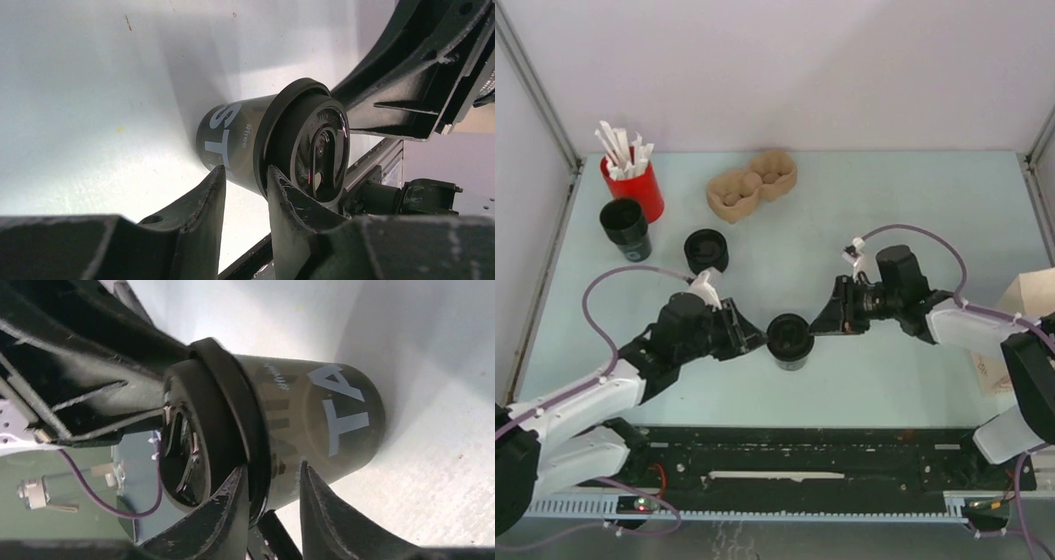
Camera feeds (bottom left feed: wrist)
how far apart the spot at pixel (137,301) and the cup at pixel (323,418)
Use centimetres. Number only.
51.9
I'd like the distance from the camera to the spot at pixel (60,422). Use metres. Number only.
0.218
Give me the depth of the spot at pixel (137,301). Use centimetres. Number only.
60.1
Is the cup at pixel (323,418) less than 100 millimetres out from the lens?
no
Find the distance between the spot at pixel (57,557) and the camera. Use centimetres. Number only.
3.4
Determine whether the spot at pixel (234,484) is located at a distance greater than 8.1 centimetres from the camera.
yes
